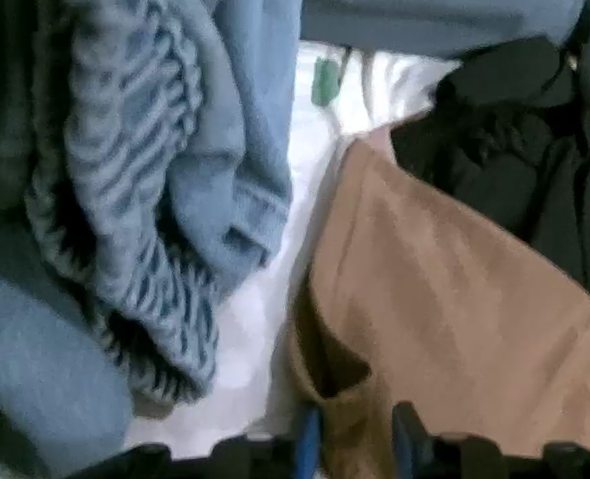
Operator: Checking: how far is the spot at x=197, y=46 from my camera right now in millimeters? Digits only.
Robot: 95
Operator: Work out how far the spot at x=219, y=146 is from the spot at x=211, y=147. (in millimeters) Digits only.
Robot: 2
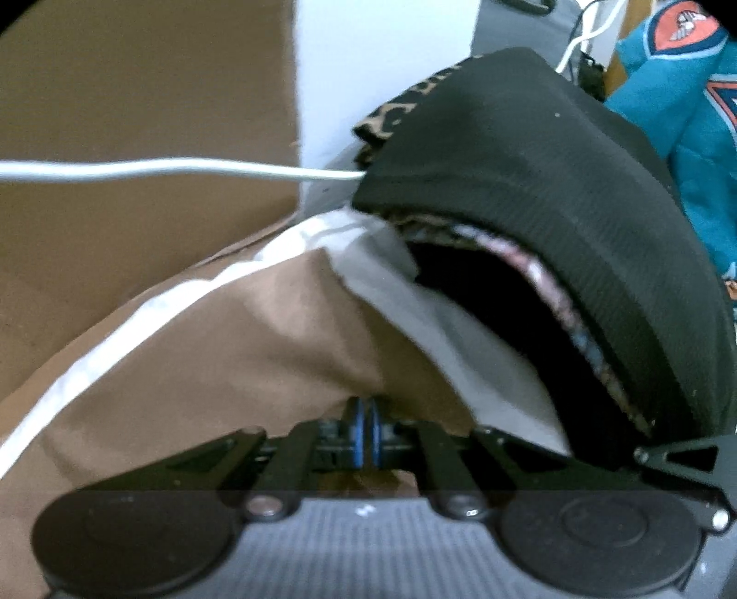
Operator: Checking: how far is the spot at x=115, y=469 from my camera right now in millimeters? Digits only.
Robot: 113
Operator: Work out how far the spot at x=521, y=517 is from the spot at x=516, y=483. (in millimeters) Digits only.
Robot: 13
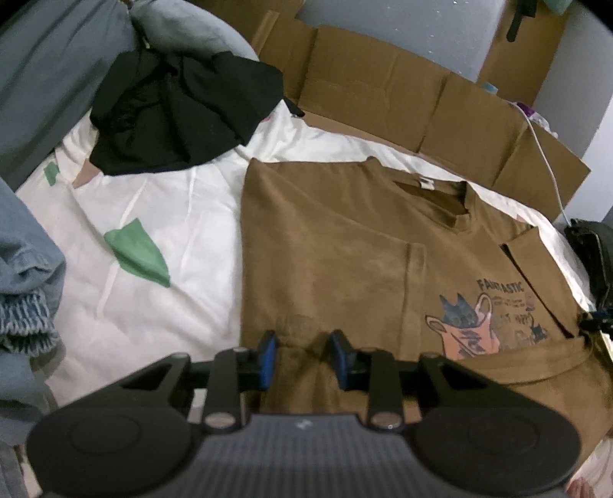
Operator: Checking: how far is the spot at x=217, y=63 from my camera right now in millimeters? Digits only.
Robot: 287
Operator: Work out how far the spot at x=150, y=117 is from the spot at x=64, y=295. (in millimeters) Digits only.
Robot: 226
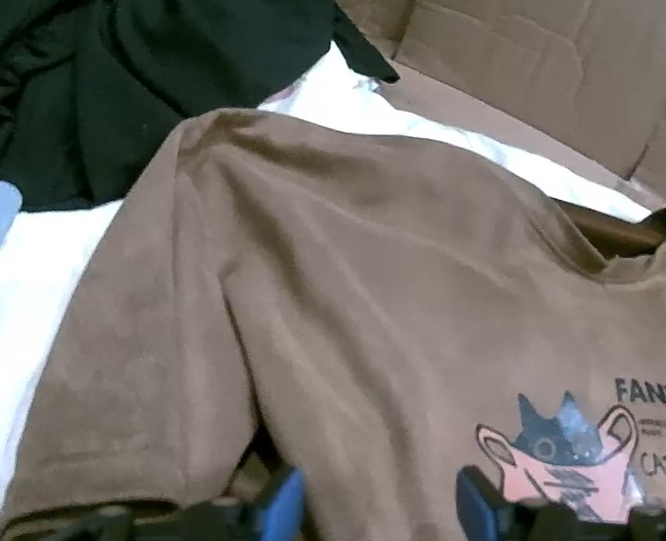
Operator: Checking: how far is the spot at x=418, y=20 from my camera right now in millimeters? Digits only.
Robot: 481
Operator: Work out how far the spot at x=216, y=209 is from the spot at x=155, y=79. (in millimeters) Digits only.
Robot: 94
